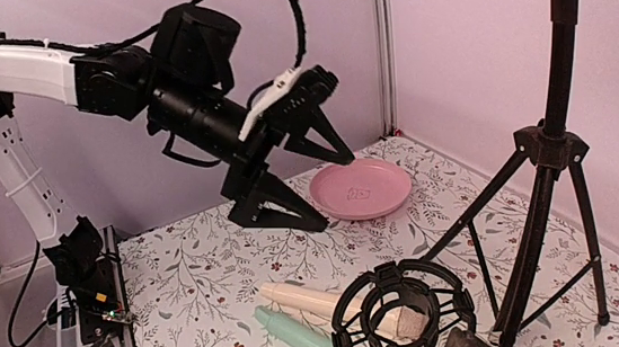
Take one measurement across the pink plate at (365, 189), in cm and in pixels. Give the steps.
True size ≈ 19.6 cm
Edge pixels: (309, 189), (410, 189)
Apparent size = 410 - 309 = 101 px
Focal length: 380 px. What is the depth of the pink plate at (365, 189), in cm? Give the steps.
Depth = focal length · true size / apparent size = 380 · 19.6 / 101 = 73.7 cm
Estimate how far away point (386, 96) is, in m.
0.958
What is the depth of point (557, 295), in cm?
33.6
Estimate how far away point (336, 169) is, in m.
0.800
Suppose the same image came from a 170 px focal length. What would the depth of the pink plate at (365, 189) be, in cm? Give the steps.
Depth = focal length · true size / apparent size = 170 · 19.6 / 101 = 33.0 cm
